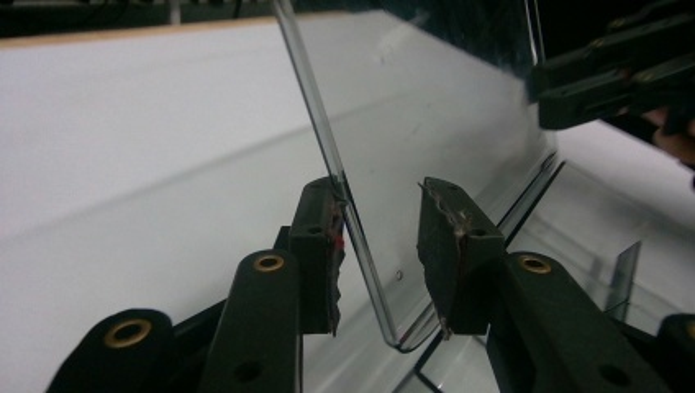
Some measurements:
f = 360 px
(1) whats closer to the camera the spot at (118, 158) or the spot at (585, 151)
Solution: The spot at (118, 158), I think.
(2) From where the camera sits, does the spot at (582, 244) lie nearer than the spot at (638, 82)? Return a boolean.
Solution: false
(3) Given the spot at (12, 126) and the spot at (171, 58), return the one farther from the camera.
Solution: The spot at (171, 58), by depth.
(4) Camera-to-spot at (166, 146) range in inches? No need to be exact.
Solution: Around 8 inches.
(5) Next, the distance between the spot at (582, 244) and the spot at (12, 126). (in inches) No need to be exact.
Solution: Roughly 14 inches.
